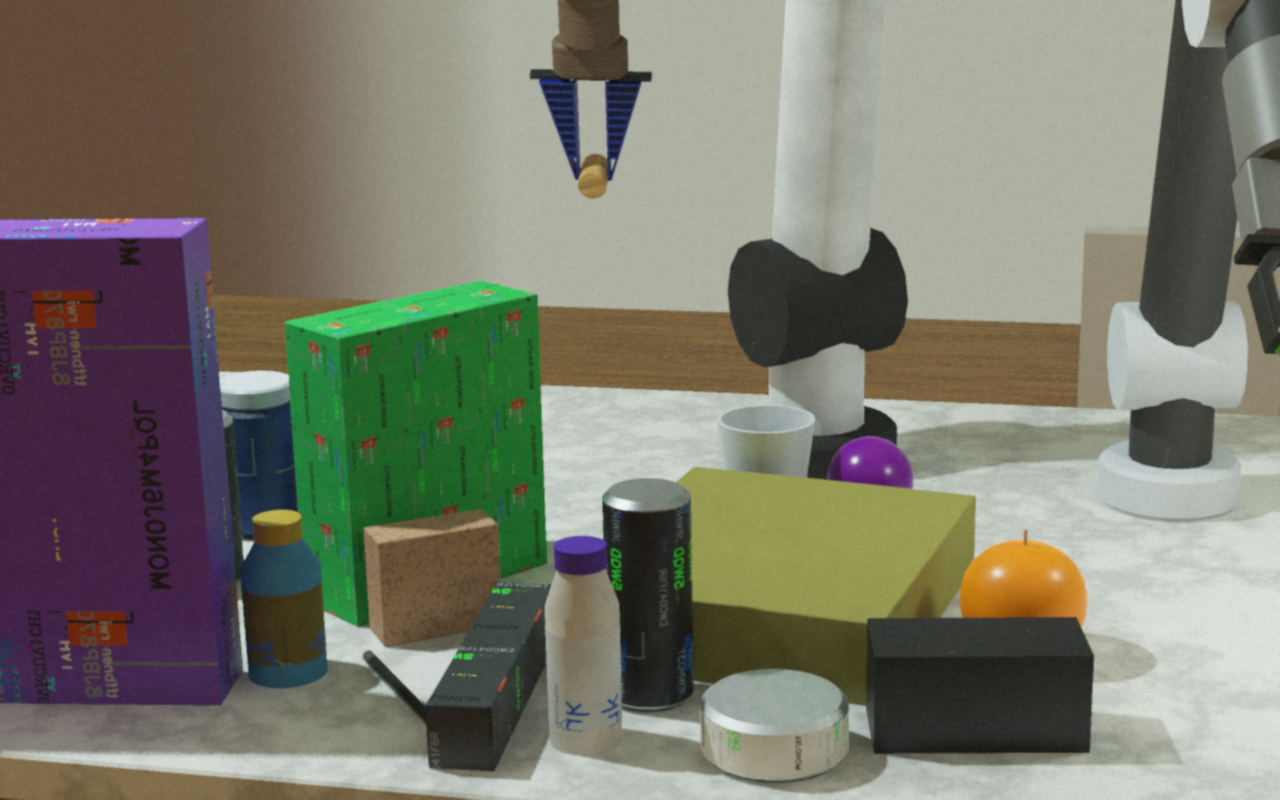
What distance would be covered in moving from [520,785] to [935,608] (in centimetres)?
34.0

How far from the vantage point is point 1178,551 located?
1470 millimetres

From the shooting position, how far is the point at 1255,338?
407.5 centimetres

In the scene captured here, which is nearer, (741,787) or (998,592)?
(741,787)

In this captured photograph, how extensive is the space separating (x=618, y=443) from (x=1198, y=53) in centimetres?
60.3

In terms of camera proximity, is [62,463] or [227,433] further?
[227,433]

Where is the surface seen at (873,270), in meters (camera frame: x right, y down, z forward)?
(0.185, -0.103, 1.614)

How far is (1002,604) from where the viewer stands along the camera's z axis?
1.26 m

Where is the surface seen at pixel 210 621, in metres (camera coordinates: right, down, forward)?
(-0.260, 0.134, 1.234)

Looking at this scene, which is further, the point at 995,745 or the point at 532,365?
the point at 532,365

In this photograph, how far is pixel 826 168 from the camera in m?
1.57

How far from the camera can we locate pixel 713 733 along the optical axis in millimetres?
1144

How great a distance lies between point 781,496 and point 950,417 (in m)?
0.41

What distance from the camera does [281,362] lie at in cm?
552.4

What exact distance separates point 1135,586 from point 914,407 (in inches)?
17.81

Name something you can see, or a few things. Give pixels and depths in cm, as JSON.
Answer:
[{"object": "box", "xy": [815, 569], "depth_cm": 130.0}]

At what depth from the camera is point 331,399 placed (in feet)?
4.36

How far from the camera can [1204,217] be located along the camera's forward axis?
1446 millimetres
